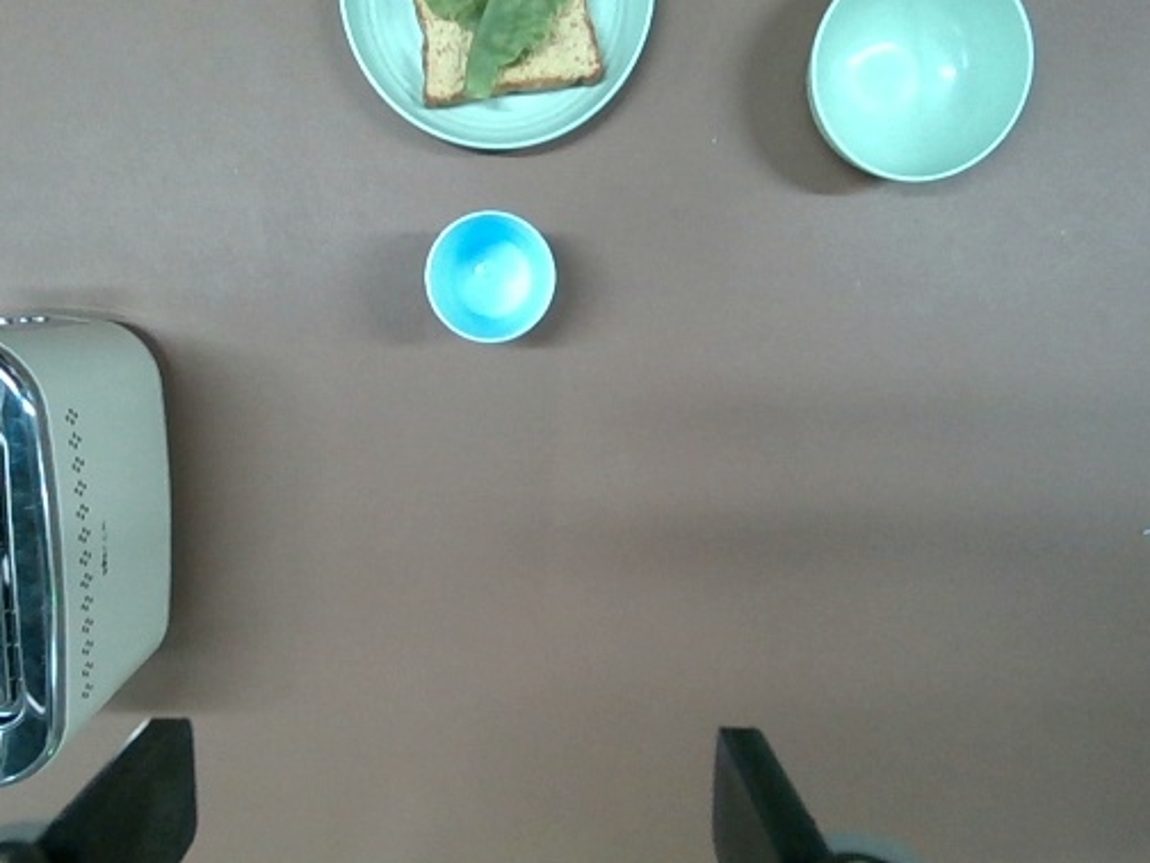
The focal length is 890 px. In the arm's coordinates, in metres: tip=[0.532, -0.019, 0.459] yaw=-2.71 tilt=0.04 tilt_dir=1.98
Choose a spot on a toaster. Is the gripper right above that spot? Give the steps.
Toaster: at (5, 437)
Going straight down, the gripper lands at: (498, 442)
Gap right in the picture ~ -0.244 m
Gap up in the picture ~ 0.033 m
Picture right, in the arm's axes = (cos(yaw), sin(yaw)) = (cos(-2.71), sin(-2.71)) = (-0.908, -0.418)
Picture up, in the arm's axes = (-sin(yaw), cos(yaw)) = (0.418, -0.908)
Move = gap right * picture right + gap up * picture up = -0.244 * (-0.908, -0.418) + 0.033 * (0.418, -0.908) = (0.235, 0.072) m
New position = tip + move = (0.532, -0.019) + (0.235, 0.072) = (0.767, 0.053) m
Length of the move = sqrt(0.235**2 + 0.072**2) = 0.246 m
Lined up (within 0.02 m)? 0.246 >= 0.02, so no
